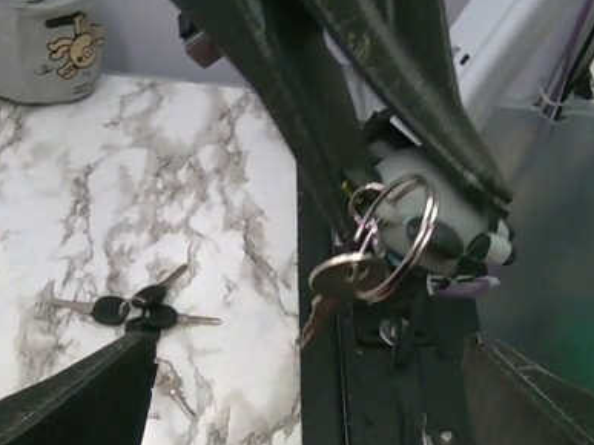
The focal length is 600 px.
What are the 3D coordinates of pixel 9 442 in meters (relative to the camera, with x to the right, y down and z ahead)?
(-0.040, 0.031, 0.084)

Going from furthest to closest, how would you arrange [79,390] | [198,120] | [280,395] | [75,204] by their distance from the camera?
[198,120] > [75,204] > [280,395] > [79,390]

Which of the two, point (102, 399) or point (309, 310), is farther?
point (309, 310)

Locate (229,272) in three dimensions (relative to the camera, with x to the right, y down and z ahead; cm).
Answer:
(-6.0, 4.5, 53.9)

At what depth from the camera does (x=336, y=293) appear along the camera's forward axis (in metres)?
0.122

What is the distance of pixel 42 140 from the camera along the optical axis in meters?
0.625

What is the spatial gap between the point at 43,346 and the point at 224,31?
1.358 ft

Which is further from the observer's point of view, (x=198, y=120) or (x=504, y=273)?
(x=198, y=120)

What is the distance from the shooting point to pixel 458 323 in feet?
1.724

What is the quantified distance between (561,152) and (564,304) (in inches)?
9.35

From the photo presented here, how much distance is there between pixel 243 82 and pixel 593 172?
1.417 feet

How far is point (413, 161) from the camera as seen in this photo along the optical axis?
11.3cm

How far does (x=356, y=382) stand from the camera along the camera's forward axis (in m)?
0.476

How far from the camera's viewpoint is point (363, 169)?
0.118m

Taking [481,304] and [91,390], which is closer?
[91,390]

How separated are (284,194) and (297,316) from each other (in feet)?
0.487

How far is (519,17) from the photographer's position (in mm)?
403

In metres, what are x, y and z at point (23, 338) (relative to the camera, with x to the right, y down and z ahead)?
(-0.212, 0.090, 0.471)

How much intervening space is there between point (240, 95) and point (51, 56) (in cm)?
20.2

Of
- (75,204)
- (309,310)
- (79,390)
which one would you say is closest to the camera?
(79,390)

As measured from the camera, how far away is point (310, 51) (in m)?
0.126

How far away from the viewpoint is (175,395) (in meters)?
0.452

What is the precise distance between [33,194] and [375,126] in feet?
1.718
